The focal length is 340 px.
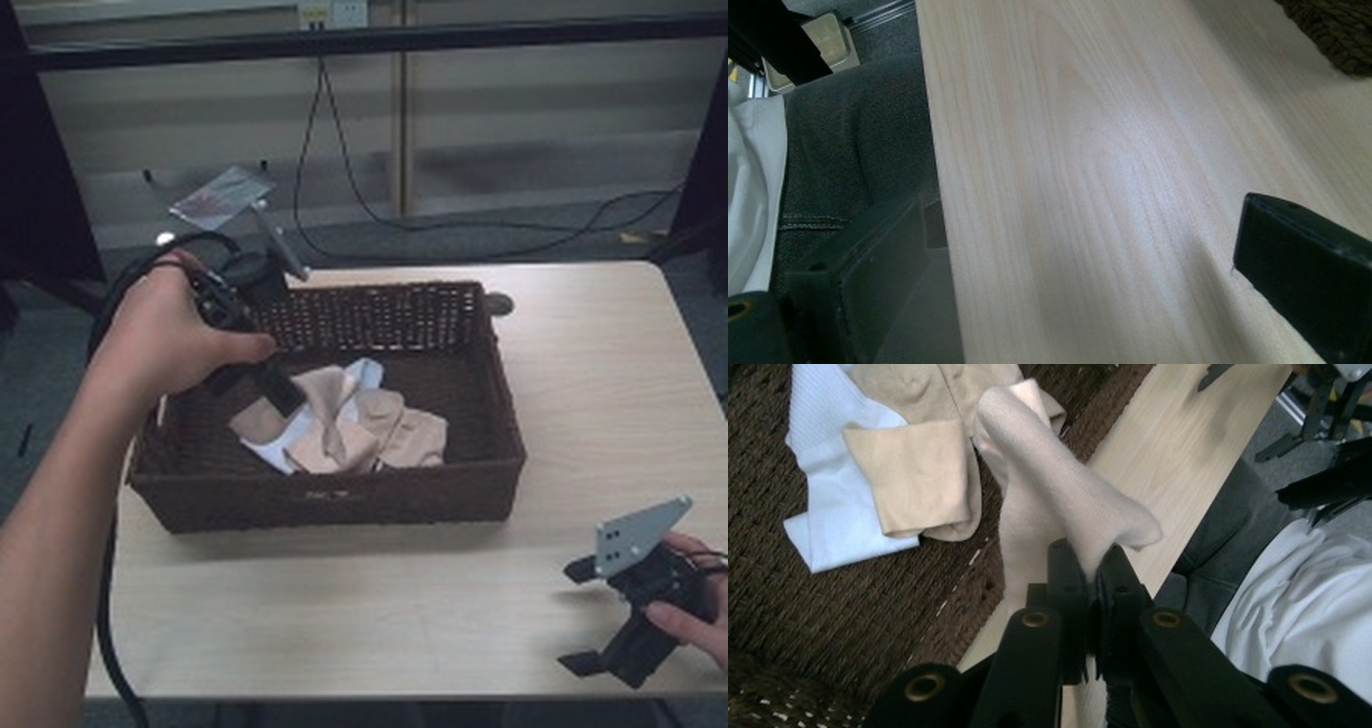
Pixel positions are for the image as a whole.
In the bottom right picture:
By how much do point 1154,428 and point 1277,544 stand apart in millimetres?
258

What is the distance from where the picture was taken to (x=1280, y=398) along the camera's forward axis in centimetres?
114.8

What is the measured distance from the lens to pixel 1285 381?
1.339 feet

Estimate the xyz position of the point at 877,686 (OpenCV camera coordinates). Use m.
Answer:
(-0.147, 0.119, 0.284)

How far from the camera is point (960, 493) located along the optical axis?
0.268 meters

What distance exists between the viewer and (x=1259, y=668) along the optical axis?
40.5 cm

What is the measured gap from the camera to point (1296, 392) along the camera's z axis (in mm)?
1147

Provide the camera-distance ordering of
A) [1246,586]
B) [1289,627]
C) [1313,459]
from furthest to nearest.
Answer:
[1313,459] → [1246,586] → [1289,627]

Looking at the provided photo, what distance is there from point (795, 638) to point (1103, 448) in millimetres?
321

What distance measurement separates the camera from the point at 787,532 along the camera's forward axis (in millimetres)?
257

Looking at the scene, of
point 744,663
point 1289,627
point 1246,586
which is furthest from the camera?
point 1246,586

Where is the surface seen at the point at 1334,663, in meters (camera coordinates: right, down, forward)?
(0.301, 0.125, 0.356)

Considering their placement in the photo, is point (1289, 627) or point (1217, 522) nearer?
point (1289, 627)

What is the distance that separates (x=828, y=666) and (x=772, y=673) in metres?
0.036

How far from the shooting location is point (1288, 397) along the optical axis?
1.146 meters

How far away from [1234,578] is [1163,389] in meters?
0.269

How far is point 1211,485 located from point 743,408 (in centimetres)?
43.7

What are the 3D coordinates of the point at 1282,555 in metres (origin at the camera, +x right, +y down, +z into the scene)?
(0.319, 0.012, 0.459)

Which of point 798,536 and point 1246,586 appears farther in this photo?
point 1246,586

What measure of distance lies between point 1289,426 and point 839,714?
1463 millimetres

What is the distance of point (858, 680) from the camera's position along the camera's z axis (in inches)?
11.07

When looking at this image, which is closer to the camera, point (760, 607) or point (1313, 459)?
point (760, 607)

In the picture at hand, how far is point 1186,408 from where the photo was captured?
368 millimetres
